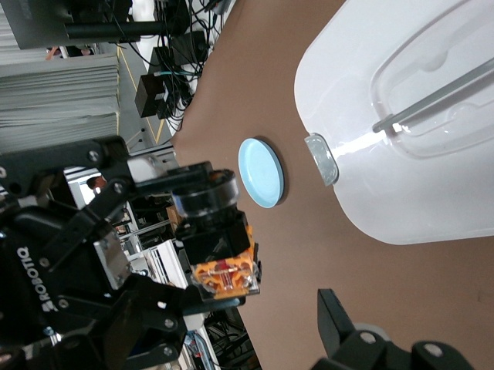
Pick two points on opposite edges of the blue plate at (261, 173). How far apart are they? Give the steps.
Real span: about 18.2 cm
Edges: (245, 140), (276, 202)
Apparent span = sqrt((276 - 245)^2 + (202 - 140)^2) = 69 px
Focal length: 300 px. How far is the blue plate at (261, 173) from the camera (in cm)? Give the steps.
Depth = focal length * real span / apparent span = 300 * 18.2 / 69 = 79.1 cm
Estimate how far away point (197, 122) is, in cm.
105.6
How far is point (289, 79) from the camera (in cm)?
59.4
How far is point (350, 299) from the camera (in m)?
0.636
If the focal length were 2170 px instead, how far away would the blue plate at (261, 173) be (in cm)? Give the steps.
Depth = focal length * real span / apparent span = 2170 * 18.2 / 69 = 572.4 cm
